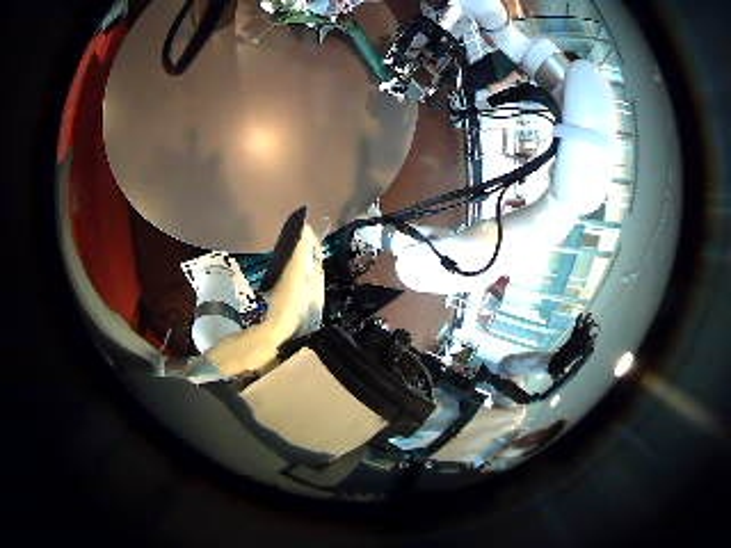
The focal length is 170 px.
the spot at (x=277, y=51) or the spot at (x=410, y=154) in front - the spot at (x=277, y=51)
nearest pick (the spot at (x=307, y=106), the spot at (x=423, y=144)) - the spot at (x=307, y=106)
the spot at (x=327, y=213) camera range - 397 millimetres
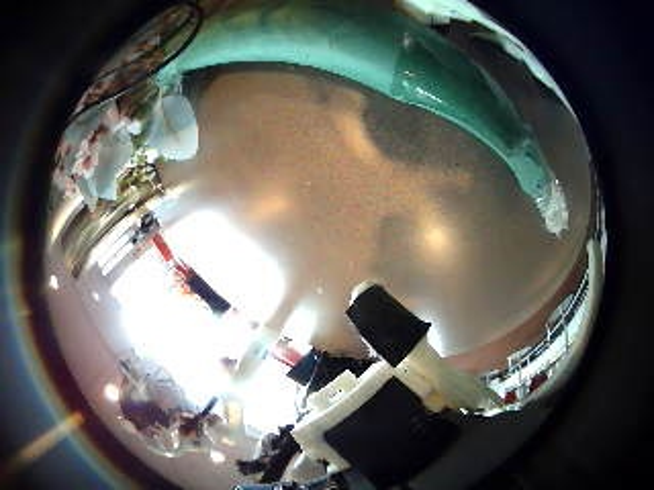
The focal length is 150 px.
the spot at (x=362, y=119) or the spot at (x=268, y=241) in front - the spot at (x=362, y=119)
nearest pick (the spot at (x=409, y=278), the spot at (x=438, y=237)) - the spot at (x=438, y=237)
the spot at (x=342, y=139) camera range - 71 millimetres
